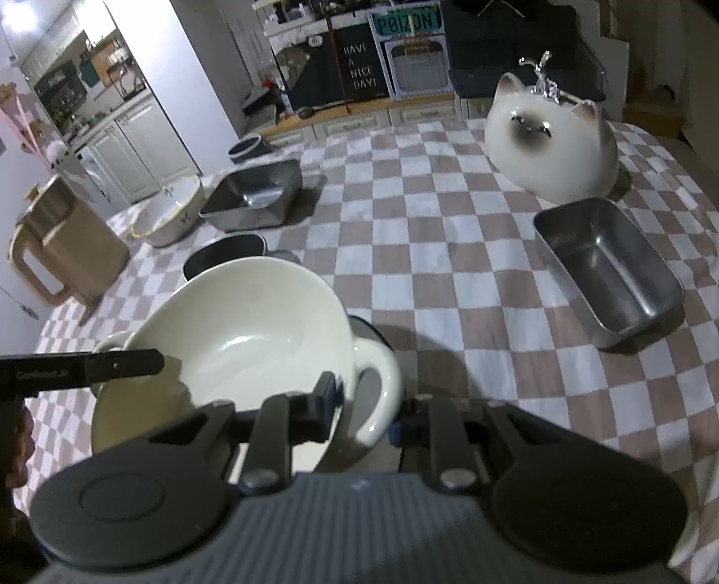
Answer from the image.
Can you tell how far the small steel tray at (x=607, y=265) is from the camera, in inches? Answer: 10.1 inches
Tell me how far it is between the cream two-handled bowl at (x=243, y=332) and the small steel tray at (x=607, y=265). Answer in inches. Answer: 12.6 inches
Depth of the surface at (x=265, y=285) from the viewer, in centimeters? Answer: 19.1 centimeters
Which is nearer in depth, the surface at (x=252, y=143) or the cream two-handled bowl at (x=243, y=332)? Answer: the cream two-handled bowl at (x=243, y=332)
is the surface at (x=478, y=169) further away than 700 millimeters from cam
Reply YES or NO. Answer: NO
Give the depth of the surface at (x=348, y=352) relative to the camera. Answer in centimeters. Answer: 13.4 centimeters
